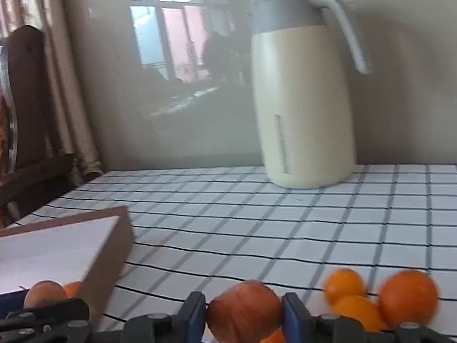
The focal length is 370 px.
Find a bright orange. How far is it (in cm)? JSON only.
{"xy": [409, 294], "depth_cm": 20.6}
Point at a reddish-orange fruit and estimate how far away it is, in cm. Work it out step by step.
Position in the image: (341, 283)
Endpoints: (323, 290), (362, 278)
Size in the image = sqrt((362 - 323)^2 + (290 - 278)^2) = 41 px
Real size ≈ 2.9 cm
Distance from the camera = focal length * real size / size in the image = 370 * 2.9 / 41 = 26.2 cm
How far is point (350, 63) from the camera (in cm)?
51.5
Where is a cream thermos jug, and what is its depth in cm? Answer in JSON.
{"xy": [302, 106], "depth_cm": 44.6}
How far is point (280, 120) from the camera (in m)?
0.46
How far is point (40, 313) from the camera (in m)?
0.16
